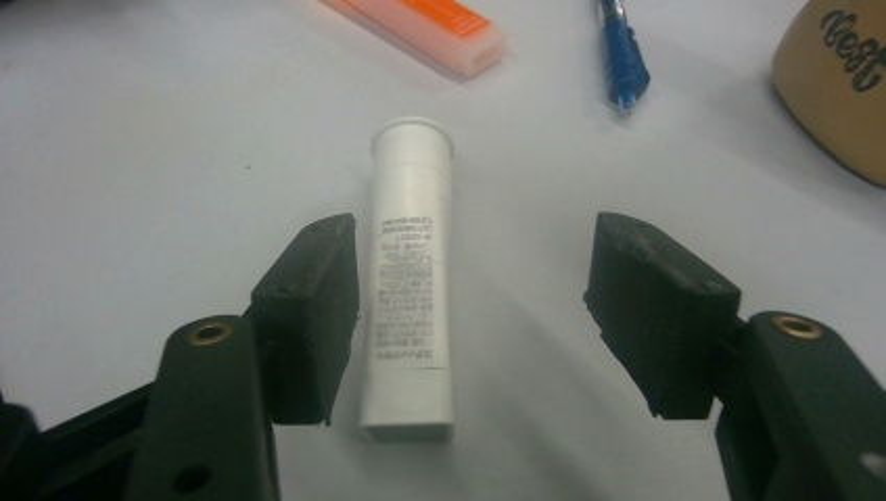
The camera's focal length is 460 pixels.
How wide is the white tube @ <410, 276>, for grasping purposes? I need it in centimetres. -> 1.9 centimeters.
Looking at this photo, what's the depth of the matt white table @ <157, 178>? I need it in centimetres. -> 16.1 centimeters.
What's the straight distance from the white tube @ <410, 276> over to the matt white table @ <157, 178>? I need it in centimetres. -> 11.0 centimeters.
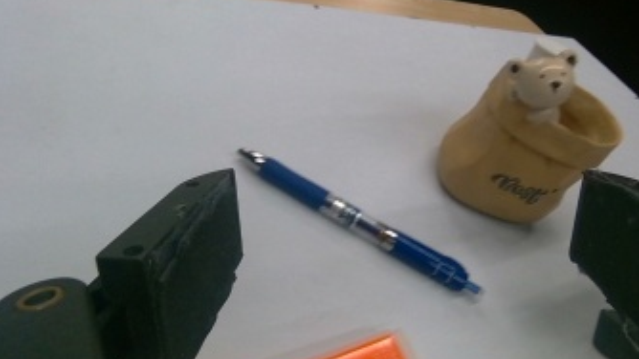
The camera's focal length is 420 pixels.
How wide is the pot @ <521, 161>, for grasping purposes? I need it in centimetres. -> 7.3 centimeters.
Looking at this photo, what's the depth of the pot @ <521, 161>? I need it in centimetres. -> 23.2 centimeters.
